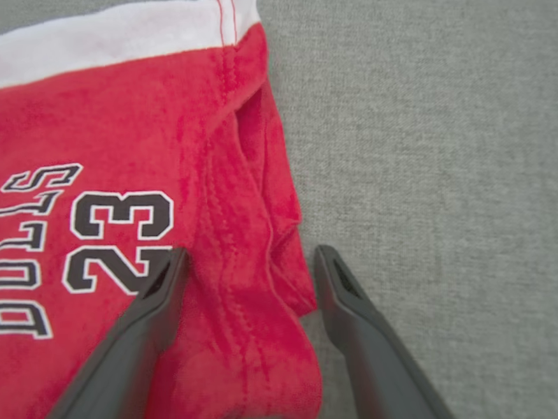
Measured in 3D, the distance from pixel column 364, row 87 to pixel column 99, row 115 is 99 millimeters.
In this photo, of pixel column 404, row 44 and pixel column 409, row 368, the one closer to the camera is pixel column 409, row 368.
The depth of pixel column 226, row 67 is 113 millimeters.
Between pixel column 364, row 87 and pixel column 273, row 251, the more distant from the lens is pixel column 364, row 87.
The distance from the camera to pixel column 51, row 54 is 116 millimeters.
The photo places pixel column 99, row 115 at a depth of 109 millimeters.
